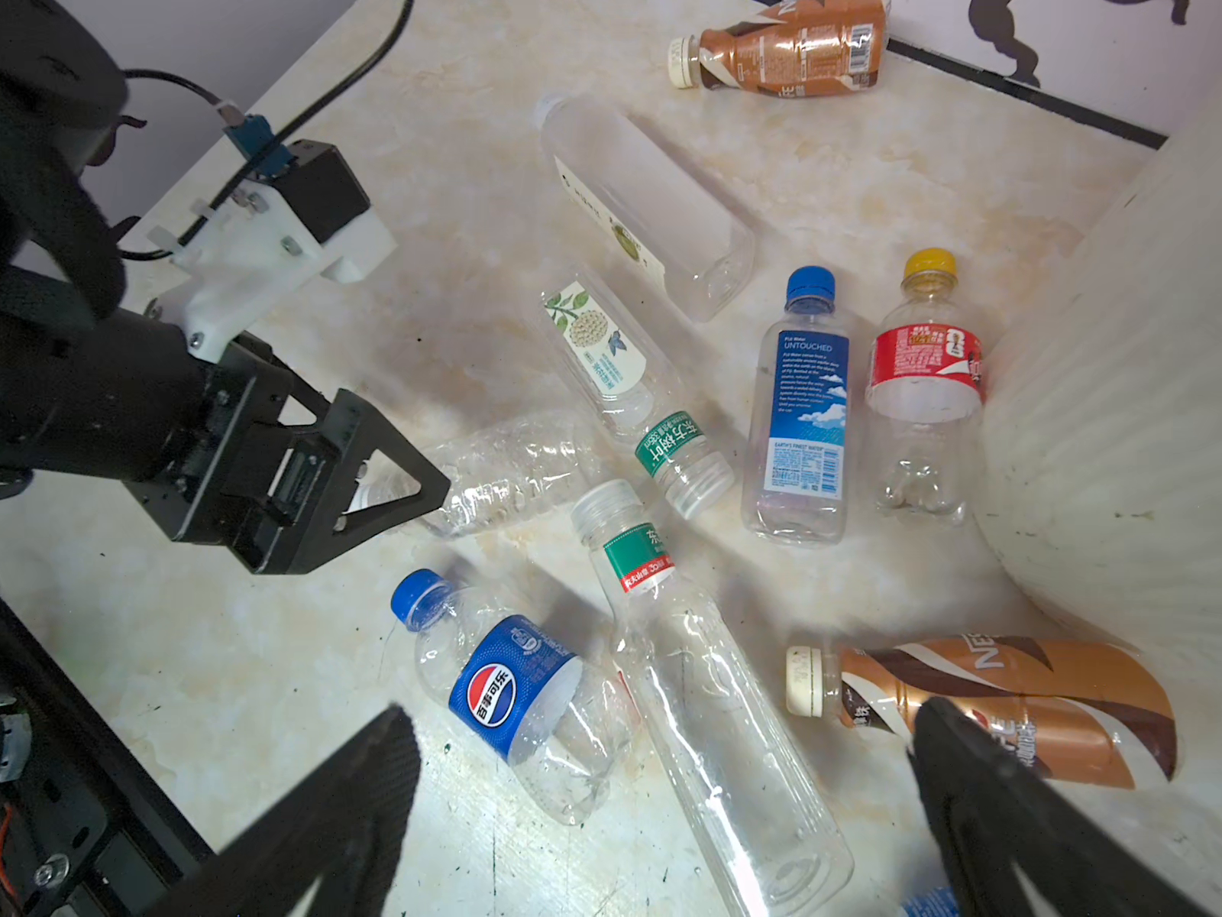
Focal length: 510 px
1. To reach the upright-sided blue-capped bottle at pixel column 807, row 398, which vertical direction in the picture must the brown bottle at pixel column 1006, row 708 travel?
up
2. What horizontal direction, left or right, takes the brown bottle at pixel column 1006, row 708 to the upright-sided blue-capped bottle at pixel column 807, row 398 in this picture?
left
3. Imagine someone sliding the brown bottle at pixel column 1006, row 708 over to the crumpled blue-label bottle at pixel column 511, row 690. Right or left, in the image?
left
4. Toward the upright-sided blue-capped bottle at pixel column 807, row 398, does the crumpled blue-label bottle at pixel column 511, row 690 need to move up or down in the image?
up
